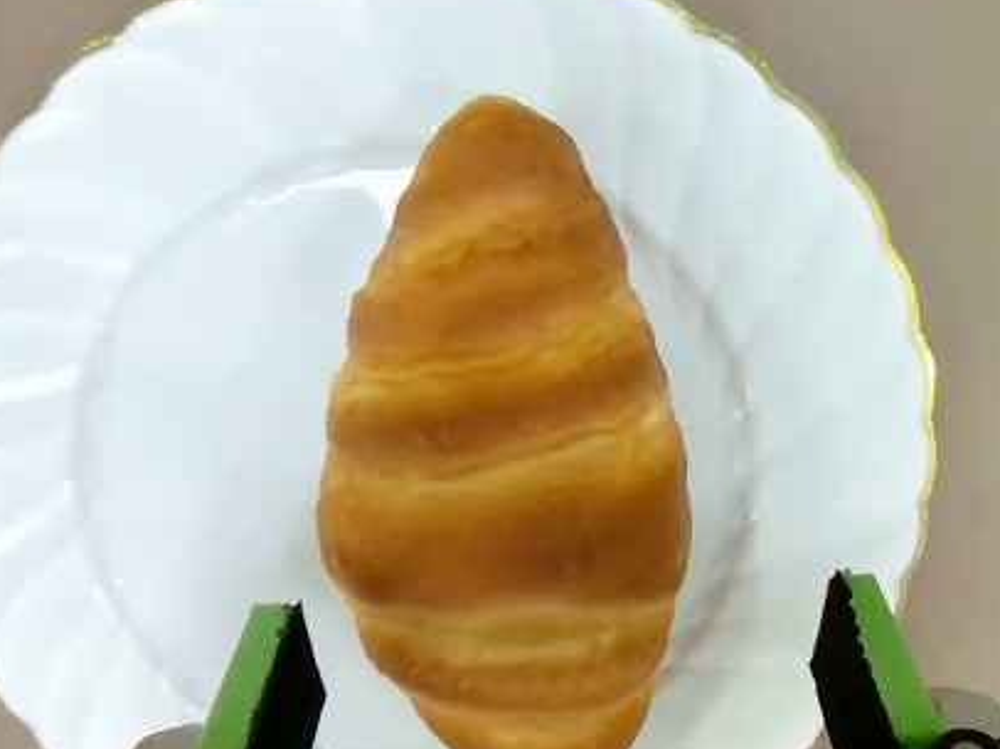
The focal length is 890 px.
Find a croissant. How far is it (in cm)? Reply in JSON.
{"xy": [506, 496], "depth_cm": 14.3}
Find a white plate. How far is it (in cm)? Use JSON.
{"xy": [166, 240], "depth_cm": 16.7}
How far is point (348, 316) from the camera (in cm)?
16.8
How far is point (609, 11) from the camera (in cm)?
15.6
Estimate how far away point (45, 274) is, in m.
0.165
